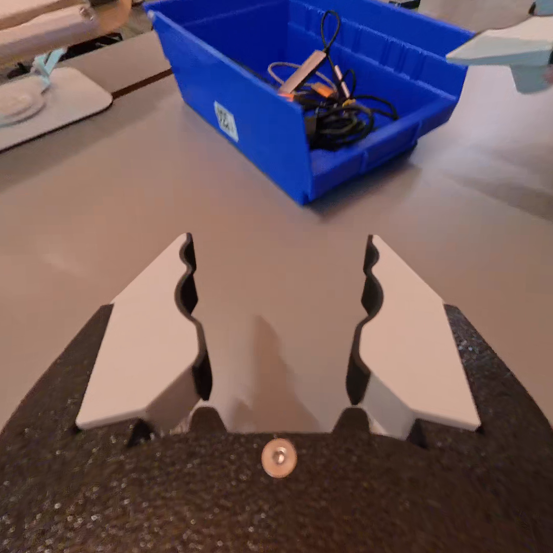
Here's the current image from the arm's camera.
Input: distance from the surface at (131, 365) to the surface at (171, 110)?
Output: Close to 411 mm.
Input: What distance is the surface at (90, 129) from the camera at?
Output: That's 357 mm.
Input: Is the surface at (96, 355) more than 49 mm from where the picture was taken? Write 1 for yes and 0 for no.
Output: 1
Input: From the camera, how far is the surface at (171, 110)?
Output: The camera is 380 mm from the surface at (171, 110).
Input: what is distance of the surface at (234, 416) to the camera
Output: Depth: 186 mm.
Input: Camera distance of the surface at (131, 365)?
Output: Looks like 72 mm.
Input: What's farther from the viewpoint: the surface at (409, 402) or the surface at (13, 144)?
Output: That would be the surface at (13, 144).
